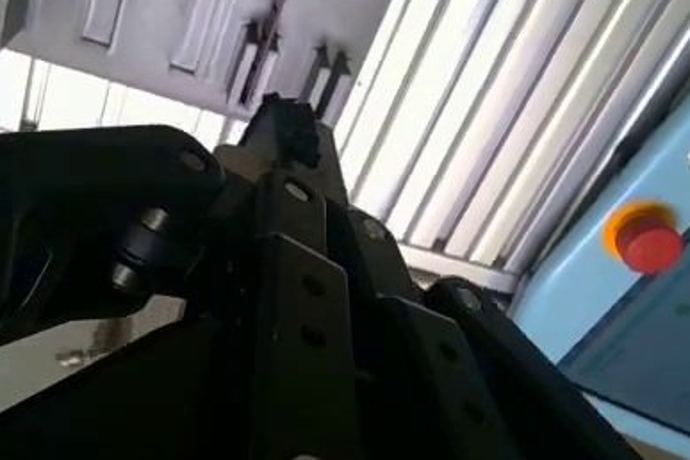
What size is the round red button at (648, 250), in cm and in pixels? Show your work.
Actual size ≈ 3.0 cm
Opposite edges: (648, 214), (648, 273)
Size in pixels = 273 - 214 = 59 px
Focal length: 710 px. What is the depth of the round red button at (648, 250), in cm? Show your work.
Depth = focal length · actual size / size in pixels = 710 · 3.0 / 59 = 36.1 cm
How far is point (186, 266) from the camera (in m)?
0.109
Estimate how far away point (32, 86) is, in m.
0.356
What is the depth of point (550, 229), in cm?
40.3
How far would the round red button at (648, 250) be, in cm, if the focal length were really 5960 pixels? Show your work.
Depth = focal length · actual size / size in pixels = 5960 · 3.0 / 59 = 303.1 cm
